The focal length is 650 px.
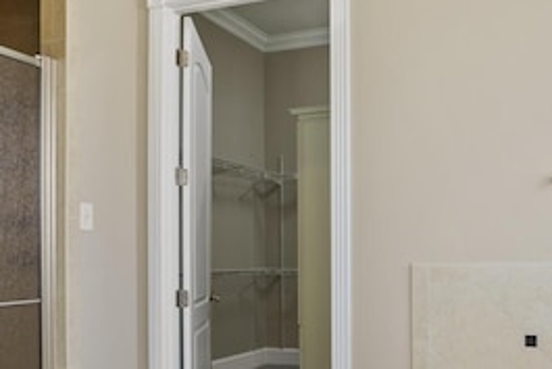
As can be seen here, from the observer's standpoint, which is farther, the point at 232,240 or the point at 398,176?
the point at 232,240

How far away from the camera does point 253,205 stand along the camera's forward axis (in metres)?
6.25

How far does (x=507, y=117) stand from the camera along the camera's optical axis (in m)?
2.45

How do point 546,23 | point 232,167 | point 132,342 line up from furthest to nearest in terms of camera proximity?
1. point 232,167
2. point 132,342
3. point 546,23

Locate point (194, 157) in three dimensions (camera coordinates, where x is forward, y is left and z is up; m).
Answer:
(3.25, 0.37, 0.11)

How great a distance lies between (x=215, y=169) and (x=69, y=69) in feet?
9.55

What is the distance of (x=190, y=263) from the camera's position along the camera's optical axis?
311 centimetres

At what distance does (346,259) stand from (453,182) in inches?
20.7

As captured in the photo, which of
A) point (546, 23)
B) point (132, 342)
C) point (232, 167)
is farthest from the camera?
point (232, 167)

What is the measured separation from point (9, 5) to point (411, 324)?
2.43m

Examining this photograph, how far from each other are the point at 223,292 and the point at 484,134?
371 cm

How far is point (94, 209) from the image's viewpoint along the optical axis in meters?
2.90

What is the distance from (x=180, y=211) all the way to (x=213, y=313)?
8.76ft

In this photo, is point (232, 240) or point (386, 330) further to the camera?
point (232, 240)

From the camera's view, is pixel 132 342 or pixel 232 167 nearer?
pixel 132 342

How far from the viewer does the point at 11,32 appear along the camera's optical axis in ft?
11.0

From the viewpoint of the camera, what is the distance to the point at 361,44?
273cm

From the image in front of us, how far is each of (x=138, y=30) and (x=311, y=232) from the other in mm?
1520

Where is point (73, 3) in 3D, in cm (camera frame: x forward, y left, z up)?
(289, 79, 71)

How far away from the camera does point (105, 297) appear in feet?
9.51

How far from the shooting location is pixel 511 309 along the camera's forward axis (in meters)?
2.34

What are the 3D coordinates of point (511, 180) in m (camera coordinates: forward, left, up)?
(2.41, -0.90, 0.02)

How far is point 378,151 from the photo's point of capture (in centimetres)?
265
